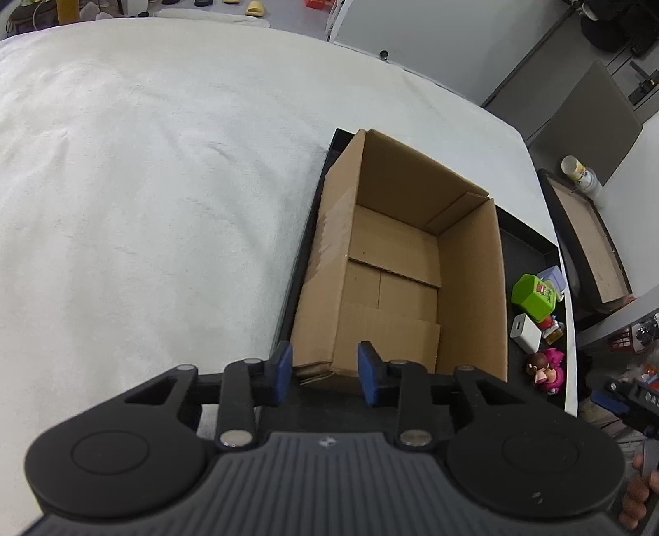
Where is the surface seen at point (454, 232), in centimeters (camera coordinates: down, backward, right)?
(-4.5, -29.8, 13.5)

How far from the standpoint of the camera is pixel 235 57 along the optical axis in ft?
1.215

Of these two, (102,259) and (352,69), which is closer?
(102,259)

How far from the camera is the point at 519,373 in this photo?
317 millimetres

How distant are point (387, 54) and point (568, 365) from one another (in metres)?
1.485

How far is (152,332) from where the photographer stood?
8.18 inches

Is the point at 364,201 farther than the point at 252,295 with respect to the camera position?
Yes

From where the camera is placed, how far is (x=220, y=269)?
0.246 meters

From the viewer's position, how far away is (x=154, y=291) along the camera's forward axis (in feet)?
0.723

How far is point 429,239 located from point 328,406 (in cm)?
20.2

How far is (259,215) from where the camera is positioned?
0.278 m

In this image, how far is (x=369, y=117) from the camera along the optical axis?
1.311 feet

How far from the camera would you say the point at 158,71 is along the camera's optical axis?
12.60 inches

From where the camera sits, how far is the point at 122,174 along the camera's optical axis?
24.9cm

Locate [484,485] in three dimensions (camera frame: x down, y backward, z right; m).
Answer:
(0.039, -0.041, 0.029)

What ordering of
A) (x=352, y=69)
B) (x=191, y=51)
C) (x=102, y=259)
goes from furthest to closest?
(x=352, y=69)
(x=191, y=51)
(x=102, y=259)

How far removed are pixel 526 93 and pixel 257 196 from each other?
1.470 m

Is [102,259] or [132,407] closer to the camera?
[132,407]

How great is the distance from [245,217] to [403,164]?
0.491 ft

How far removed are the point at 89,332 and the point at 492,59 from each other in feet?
5.757

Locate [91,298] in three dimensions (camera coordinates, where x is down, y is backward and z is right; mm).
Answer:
(19, -199, -193)

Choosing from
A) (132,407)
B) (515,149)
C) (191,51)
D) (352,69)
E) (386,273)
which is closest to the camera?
(132,407)

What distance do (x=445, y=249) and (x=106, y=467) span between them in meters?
0.323
